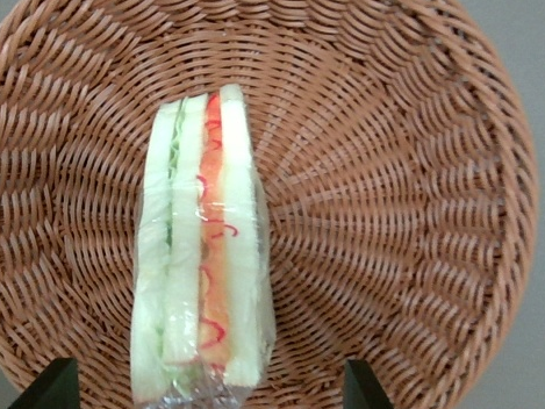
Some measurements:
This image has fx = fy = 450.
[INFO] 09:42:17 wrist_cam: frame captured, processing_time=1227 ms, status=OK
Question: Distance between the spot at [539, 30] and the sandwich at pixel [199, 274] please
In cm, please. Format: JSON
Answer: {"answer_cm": 23.3}

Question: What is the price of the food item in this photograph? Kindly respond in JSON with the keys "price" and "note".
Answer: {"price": null, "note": "The price cannot be determined from the photograph."}

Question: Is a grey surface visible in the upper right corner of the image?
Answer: Yes, a grey surface is visible in the upper right corner.

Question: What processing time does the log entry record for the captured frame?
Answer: The log entry records a processing time of 1227 ms.

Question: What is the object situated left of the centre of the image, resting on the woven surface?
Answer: A wrapped sandwich

